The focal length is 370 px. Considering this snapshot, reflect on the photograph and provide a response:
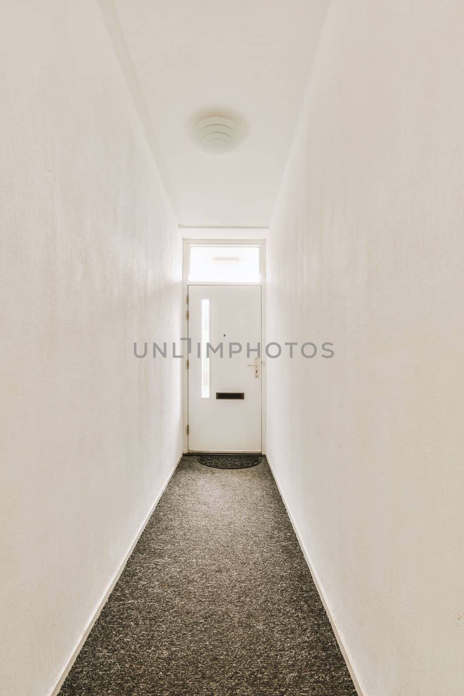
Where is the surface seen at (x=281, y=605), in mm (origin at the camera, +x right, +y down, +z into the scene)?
(238, 1235, 1759)

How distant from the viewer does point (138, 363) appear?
2381 mm

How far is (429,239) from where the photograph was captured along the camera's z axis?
832 millimetres

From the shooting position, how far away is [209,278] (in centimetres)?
454

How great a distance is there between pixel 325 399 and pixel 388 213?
95 cm

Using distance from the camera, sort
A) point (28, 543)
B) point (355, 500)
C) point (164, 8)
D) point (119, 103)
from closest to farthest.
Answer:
point (28, 543)
point (355, 500)
point (164, 8)
point (119, 103)

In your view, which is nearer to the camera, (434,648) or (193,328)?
(434,648)

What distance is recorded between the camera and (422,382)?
88 centimetres

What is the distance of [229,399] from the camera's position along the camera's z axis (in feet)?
14.8

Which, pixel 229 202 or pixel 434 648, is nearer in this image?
pixel 434 648

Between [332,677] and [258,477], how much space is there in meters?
2.28

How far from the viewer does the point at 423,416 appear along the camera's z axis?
87 cm

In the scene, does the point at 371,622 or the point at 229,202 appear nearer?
the point at 371,622

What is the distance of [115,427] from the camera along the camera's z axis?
6.34ft

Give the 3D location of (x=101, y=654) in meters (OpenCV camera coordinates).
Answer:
(-0.52, 1.22, 1.46)

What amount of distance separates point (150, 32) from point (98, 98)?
16.3 inches

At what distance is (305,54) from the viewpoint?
1.84 m

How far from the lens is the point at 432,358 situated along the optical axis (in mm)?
830

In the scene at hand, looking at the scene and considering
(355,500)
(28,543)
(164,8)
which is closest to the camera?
(28,543)

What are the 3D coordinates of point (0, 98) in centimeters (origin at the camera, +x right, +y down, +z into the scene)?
(-62, -67, 98)

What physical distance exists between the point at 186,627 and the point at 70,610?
1.76 ft

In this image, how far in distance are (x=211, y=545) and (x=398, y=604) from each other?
156 cm

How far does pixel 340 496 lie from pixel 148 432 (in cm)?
158
